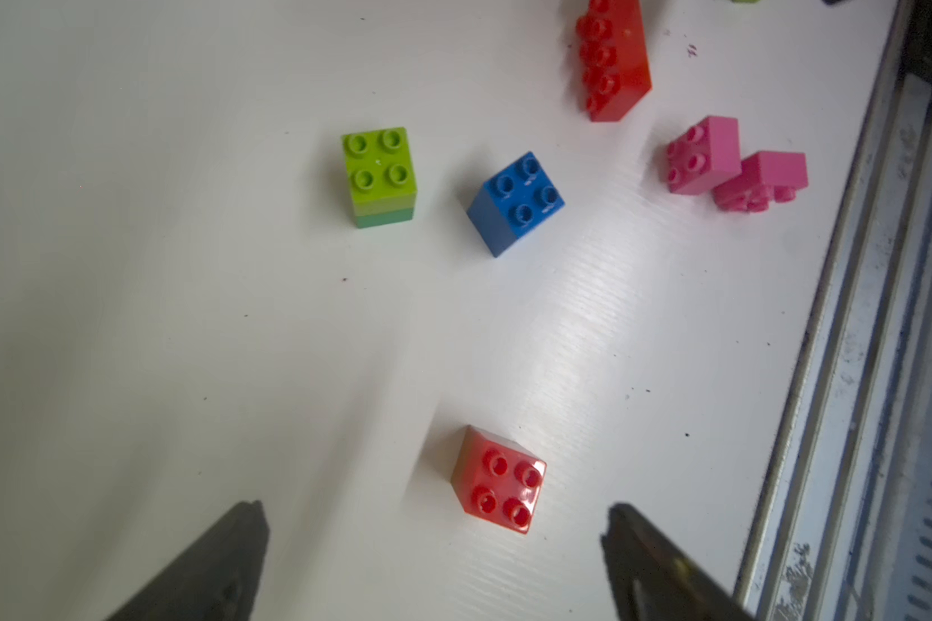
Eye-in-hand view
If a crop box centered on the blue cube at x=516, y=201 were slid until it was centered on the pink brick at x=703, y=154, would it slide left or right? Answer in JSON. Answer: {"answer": "right"}
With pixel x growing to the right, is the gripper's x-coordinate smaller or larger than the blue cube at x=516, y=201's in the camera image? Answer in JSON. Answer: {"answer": "smaller"}
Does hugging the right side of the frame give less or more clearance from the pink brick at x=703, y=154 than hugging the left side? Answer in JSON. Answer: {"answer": "less"}
